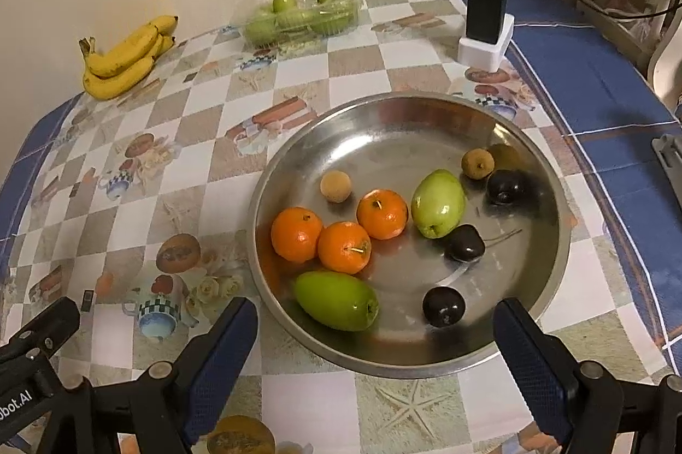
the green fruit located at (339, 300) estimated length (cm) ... 5.6
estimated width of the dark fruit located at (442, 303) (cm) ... 2.6
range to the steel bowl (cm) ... 30.0
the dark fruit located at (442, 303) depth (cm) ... 20.3
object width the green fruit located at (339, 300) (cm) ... 3.4
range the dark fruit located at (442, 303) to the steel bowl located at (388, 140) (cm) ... 15.9
